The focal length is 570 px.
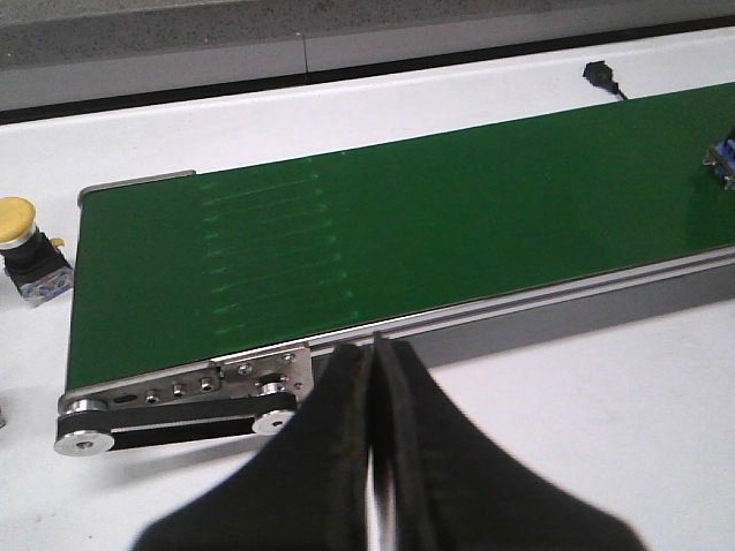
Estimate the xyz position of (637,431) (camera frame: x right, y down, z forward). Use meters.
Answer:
(0.169, 0.098, 0.364)

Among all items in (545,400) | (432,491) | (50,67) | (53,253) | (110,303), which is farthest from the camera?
(50,67)

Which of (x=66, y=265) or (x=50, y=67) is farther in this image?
(x=50, y=67)

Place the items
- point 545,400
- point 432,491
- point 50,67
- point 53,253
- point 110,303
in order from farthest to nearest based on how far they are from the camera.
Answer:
1. point 50,67
2. point 53,253
3. point 545,400
4. point 110,303
5. point 432,491

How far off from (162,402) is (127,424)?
0.021 metres

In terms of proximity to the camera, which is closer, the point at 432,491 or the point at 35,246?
the point at 432,491

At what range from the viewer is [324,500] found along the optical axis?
0.061m

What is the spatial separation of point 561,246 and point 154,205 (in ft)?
0.884

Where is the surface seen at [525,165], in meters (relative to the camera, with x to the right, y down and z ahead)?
(0.114, -0.079, 0.407)

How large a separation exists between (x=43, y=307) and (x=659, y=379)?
43.3 cm

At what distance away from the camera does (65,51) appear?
0.496 metres

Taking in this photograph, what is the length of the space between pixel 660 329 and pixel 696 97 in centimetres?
19.5

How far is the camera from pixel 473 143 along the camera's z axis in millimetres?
423

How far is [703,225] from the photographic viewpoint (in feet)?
1.218

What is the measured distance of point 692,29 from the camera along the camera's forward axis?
642mm

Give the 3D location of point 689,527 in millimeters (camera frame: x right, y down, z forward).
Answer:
(183, 143, 332)

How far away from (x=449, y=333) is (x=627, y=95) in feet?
1.227

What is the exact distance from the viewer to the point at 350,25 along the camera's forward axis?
21.24 inches

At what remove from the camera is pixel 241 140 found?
52.5 centimetres

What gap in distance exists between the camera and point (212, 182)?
15.65 inches

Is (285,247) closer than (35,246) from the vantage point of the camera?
Yes

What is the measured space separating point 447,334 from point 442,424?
28.1cm

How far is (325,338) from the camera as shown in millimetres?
325
